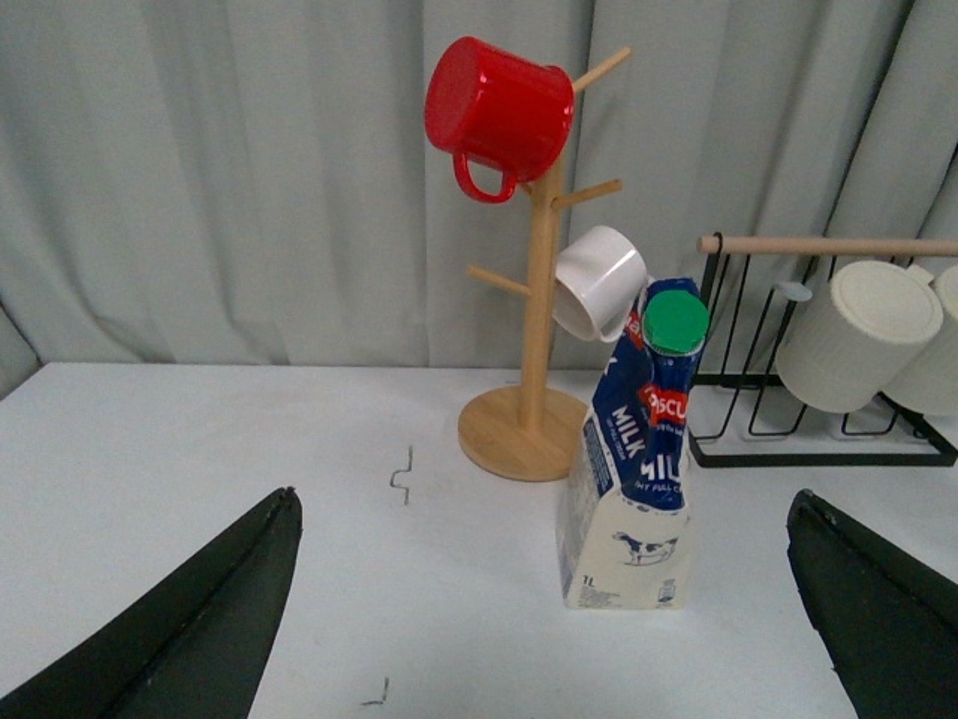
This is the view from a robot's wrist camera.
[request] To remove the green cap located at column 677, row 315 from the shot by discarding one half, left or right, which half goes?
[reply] right
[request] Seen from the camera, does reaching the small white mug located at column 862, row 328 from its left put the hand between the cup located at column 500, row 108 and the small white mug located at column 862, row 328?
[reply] yes
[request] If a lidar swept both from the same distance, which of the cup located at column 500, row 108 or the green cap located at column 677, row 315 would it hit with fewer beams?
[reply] the green cap
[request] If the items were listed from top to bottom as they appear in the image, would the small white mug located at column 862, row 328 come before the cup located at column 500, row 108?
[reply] no
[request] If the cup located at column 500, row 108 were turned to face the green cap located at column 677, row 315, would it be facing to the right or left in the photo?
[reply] right
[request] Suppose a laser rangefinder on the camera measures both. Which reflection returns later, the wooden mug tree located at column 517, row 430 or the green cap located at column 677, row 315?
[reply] the wooden mug tree
